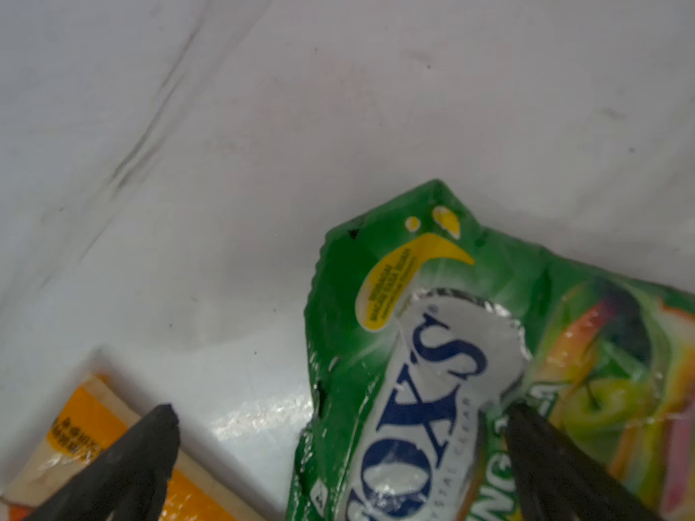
Estimate how far from the lens the point at (185, 176) is. Use a full sentence. The z-distance from the camera to the point at (185, 176) is 102 millimetres.
Camera distance of the point at (83, 294)? Use a full sentence. The point at (83, 294) is at a depth of 113 millimetres.
the depth at the point at (544, 122)? Use a full sentence. The z-distance from the camera to the point at (544, 122) is 94 millimetres.
